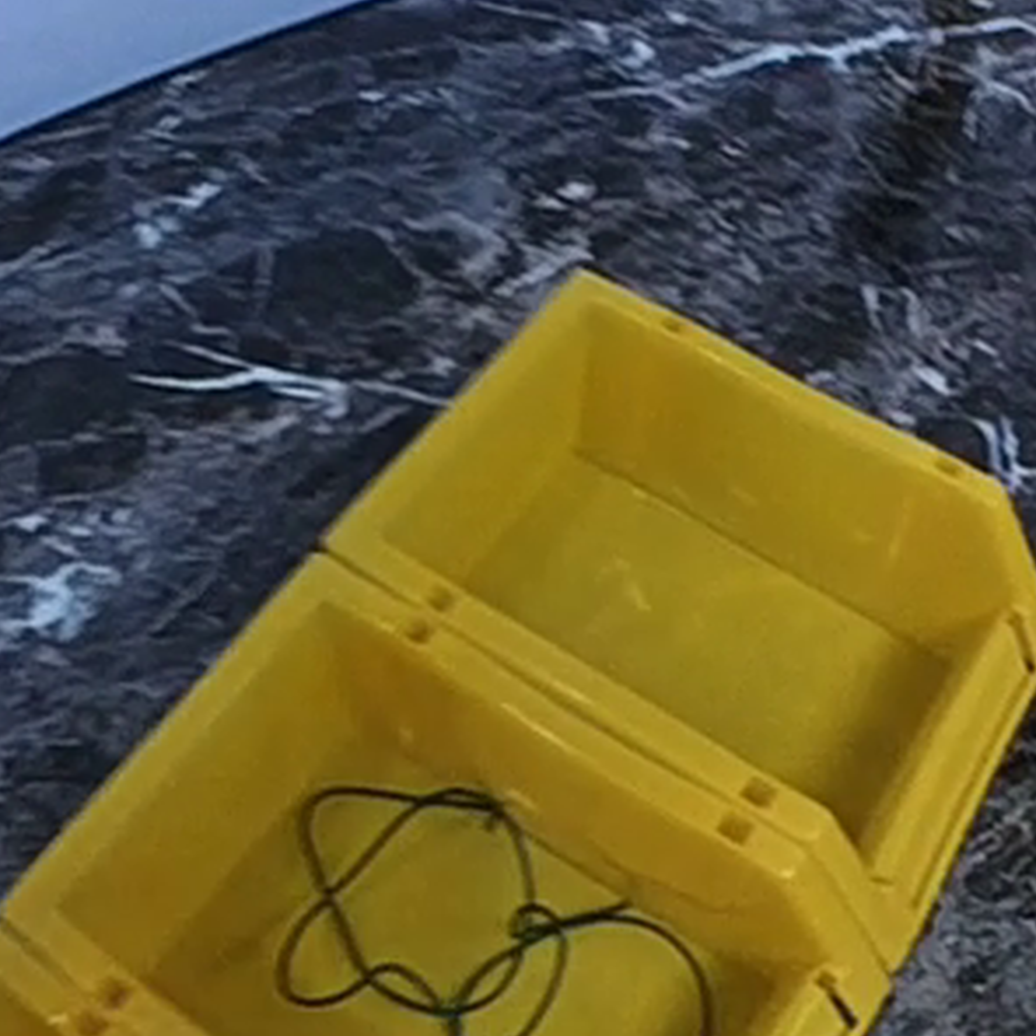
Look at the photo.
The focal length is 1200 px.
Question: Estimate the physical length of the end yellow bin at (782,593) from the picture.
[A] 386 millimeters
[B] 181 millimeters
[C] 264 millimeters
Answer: B

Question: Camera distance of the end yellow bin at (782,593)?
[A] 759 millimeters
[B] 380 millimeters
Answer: B

